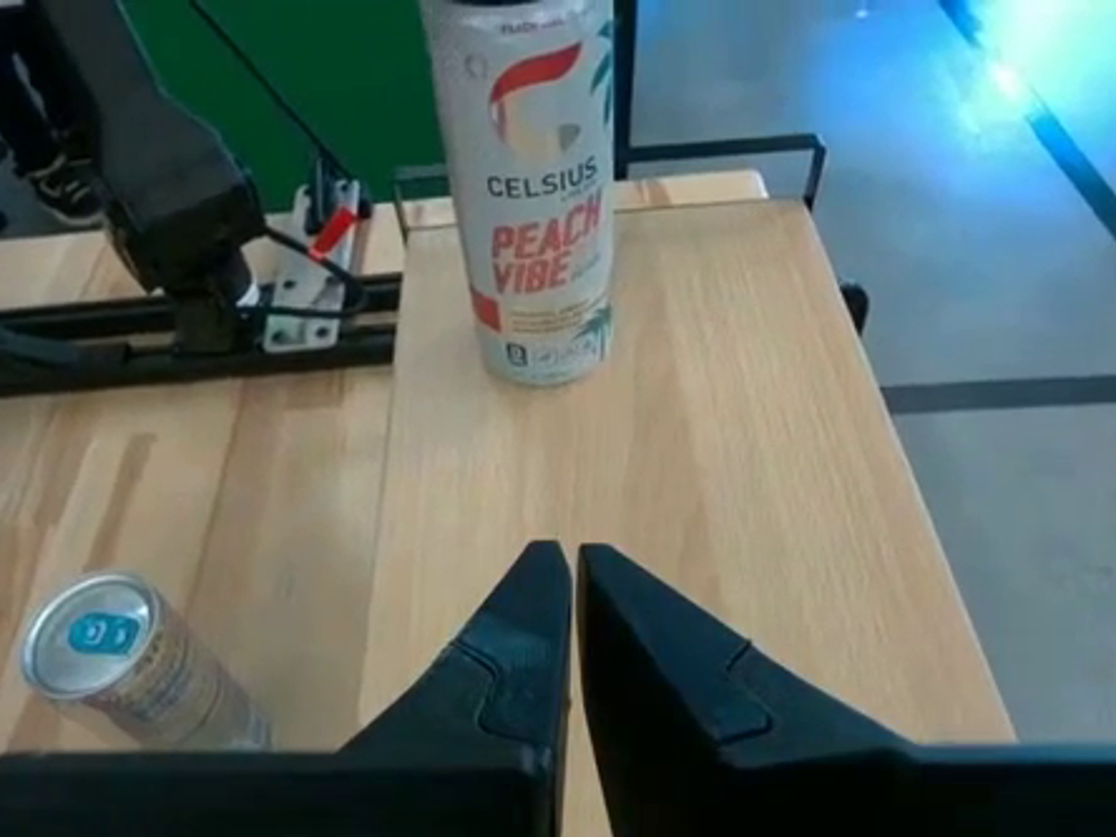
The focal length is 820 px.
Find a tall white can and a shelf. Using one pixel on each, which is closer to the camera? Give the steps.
Tall white can: pixel (539, 187), depth: about 27.5 cm
Shelf: pixel (715, 453), depth: about 31.0 cm
Depths: 27.5 < 31.0
Closer to the camera: tall white can
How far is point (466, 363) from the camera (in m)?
0.354
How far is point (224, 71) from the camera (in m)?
1.352
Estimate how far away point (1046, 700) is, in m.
1.161
